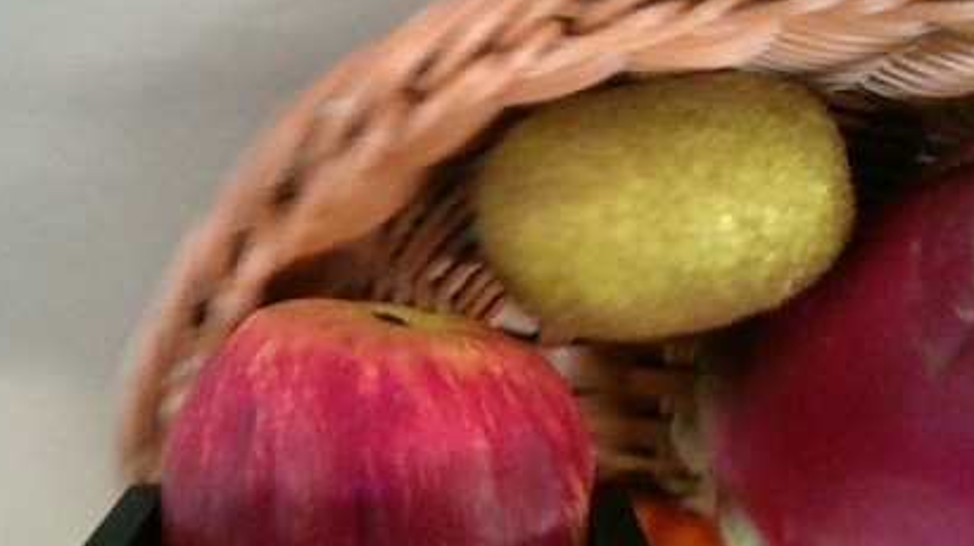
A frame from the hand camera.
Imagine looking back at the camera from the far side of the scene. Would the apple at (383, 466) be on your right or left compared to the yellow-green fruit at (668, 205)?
right

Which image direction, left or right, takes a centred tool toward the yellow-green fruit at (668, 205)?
right

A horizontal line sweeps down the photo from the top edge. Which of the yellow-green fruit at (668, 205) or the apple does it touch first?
the yellow-green fruit

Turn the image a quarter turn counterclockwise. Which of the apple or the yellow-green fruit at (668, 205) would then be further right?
the apple

